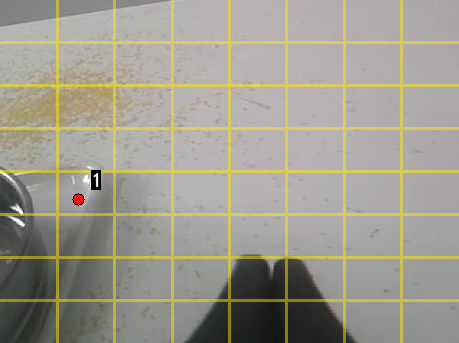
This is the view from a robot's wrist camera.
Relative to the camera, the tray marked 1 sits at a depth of 431 mm.
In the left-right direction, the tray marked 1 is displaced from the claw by 134 mm to the left.
